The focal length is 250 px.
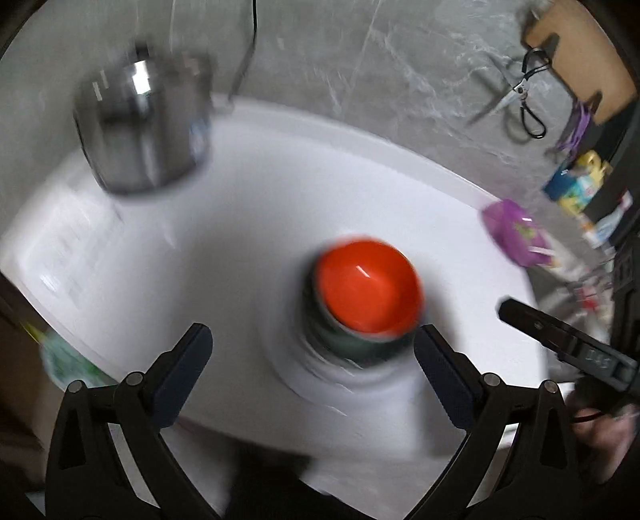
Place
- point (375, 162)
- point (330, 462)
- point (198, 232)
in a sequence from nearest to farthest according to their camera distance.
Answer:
1. point (330, 462)
2. point (198, 232)
3. point (375, 162)

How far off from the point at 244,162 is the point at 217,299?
0.921ft

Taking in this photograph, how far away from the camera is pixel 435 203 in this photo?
509 mm

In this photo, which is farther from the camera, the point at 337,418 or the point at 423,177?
the point at 423,177

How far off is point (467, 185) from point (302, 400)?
0.656 m

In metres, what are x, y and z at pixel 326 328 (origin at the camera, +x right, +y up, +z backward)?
(0.011, -0.073, -0.241)

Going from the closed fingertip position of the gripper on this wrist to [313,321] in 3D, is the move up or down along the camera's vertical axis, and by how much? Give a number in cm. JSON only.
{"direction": "down", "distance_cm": 3.3}

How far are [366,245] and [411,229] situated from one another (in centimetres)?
18.0

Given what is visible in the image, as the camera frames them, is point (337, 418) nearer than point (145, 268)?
Yes

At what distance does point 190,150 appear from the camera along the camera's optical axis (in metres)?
0.312

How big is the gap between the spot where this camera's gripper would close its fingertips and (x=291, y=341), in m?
0.145

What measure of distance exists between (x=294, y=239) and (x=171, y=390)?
0.955ft

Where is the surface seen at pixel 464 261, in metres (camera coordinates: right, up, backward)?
(0.292, -0.008, -0.418)

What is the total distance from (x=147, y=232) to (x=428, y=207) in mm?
531

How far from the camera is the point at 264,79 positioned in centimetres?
43.6

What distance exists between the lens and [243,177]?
40.0 cm

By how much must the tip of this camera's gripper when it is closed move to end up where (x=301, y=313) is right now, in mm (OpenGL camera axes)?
(-17, -30, -146)

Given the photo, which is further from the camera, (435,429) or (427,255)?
(427,255)

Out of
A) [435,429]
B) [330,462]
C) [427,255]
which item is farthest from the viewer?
[427,255]

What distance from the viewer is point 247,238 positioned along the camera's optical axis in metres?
0.328

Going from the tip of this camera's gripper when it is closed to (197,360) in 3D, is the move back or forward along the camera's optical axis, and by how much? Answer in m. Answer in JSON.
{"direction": "back", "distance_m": 0.045}

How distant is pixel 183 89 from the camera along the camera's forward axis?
232mm

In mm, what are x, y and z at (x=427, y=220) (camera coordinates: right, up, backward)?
(228, 75, -459)

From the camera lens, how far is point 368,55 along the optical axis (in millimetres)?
370

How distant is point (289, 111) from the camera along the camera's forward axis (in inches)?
19.35

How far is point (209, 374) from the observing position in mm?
216

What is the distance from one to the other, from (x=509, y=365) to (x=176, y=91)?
664 millimetres
